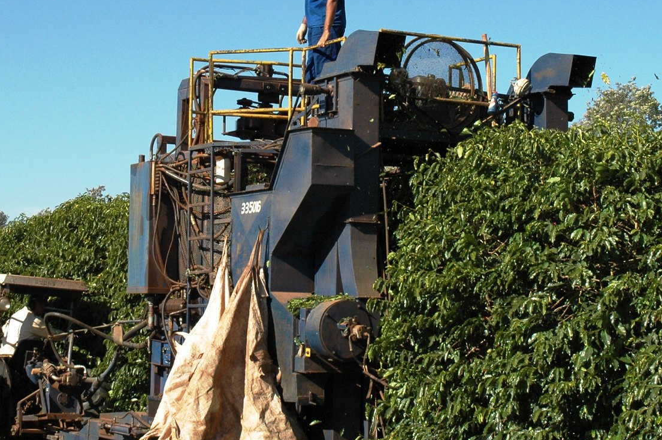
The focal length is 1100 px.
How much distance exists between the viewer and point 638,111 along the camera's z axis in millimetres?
7239

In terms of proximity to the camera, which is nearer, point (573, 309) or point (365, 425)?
point (573, 309)

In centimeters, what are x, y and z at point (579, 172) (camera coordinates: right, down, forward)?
(146, -28, 657)

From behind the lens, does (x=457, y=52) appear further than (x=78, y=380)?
No

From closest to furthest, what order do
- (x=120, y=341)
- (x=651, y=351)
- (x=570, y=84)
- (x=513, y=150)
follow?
(x=651, y=351), (x=513, y=150), (x=570, y=84), (x=120, y=341)

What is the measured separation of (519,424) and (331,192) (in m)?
2.28

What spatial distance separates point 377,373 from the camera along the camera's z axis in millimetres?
8117

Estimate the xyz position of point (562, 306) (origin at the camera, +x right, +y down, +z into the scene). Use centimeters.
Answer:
(137, 51, 665)

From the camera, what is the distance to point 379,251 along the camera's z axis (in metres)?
8.53

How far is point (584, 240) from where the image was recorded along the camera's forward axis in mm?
6418

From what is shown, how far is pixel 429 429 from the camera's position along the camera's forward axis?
23.8 feet

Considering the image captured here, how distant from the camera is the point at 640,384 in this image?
6.05 metres

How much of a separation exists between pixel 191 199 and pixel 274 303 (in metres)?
2.27

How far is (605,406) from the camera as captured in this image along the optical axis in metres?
6.42

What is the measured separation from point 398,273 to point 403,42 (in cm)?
204

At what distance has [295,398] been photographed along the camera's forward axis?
26.6 ft

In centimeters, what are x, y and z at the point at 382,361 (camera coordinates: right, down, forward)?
(36, 99, 775)

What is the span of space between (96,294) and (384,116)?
18.3 ft

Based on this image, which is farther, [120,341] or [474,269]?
[120,341]

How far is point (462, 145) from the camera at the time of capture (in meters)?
7.58

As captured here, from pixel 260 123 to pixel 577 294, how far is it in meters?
4.64

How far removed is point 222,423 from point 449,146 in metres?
2.87

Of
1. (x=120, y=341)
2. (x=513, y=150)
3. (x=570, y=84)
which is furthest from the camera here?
(x=120, y=341)
